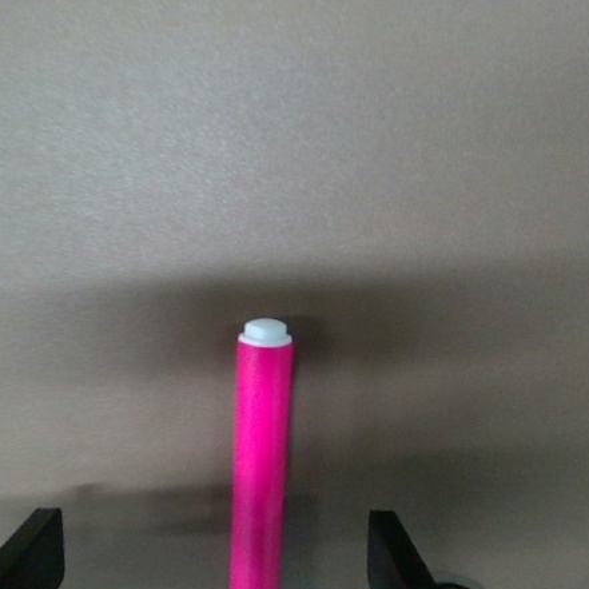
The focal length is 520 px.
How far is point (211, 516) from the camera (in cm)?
16.5
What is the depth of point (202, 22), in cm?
13.6
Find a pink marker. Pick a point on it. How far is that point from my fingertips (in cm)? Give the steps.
Where the fingertips would meet: pixel (217, 522), depth ≈ 16.4 cm
Pink marker: pixel (265, 346), depth ≈ 14.2 cm
Forward = object depth − fingertip depth = 14.2 − 16.4 = -2.2 cm
Right of the fingertips ≈ 1.4 cm
Down from the fingertips ≈ -5.7 cm
Straight-line distance = √(forward² + right² + down²) = √((-2.2)² + 1.4² + (-5.7)²) = 6.3 cm
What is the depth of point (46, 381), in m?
0.154
